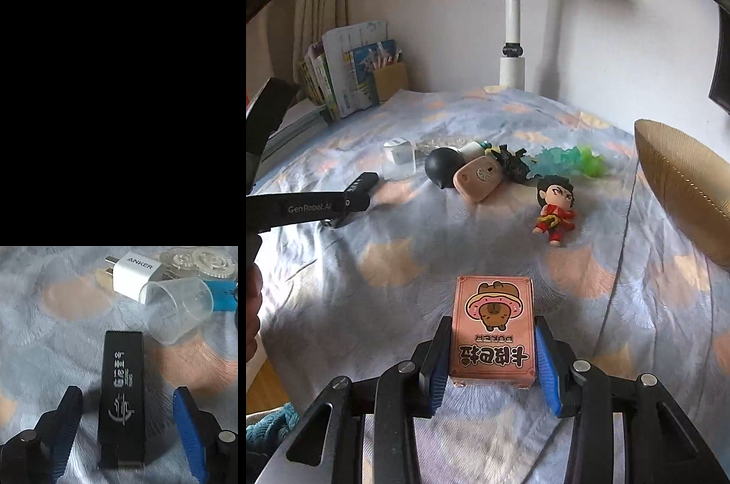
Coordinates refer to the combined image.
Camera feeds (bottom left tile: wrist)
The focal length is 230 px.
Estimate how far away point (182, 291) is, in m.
0.145
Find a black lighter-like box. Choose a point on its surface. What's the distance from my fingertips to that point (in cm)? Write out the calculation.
Where the fingertips would meet: at (124, 393), depth ≈ 13.1 cm
Black lighter-like box: at (123, 394), depth ≈ 11.7 cm
Ahead = object depth − fingertip depth = 11.7 − 13.1 = -1.4 cm
Right of the fingertips ≈ -0.1 cm
Down from the fingertips ≈ -0.3 cm
Straight-line distance = √(ahead² + right² + down²) = √((-1.4)² + (-0.1)² + (-0.3)²) = 1.4 cm
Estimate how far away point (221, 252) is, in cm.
19.5
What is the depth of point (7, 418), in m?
0.115
